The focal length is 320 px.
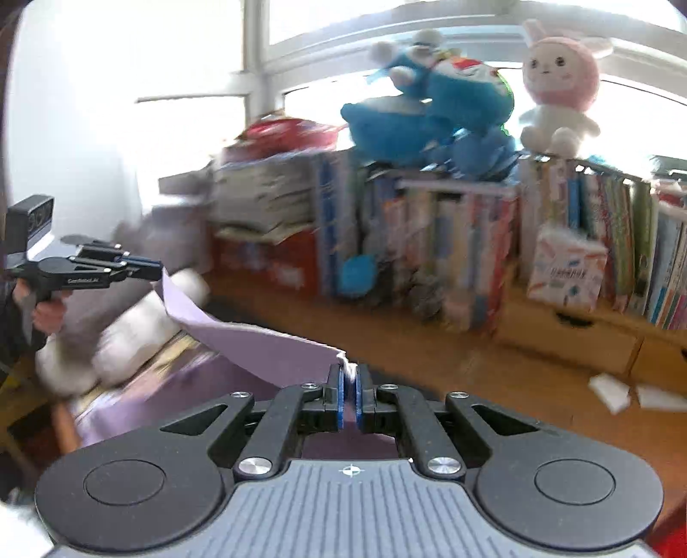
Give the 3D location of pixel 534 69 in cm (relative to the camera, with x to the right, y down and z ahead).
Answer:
(30.0, -37.1, 36.3)

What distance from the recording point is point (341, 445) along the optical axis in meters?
0.31

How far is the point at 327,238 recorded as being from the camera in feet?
2.00

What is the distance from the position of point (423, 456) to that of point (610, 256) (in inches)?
19.77

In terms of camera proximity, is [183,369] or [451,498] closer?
[451,498]

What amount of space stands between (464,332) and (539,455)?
0.48 metres

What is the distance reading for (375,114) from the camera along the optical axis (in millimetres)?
474

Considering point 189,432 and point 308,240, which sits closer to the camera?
point 189,432

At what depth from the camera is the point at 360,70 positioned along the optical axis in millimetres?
627

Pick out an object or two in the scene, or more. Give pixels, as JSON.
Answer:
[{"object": "lilac garment", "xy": [257, 343]}]

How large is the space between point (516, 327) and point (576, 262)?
0.453ft

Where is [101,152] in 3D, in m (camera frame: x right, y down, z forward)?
(-0.560, -0.325, 0.507)

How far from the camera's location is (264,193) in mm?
540

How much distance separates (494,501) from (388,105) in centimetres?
55.9

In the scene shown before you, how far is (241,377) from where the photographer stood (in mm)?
414

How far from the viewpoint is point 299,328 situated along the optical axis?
0.55 m

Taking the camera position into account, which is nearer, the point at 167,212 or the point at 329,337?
the point at 329,337

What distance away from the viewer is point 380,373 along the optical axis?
0.43 meters
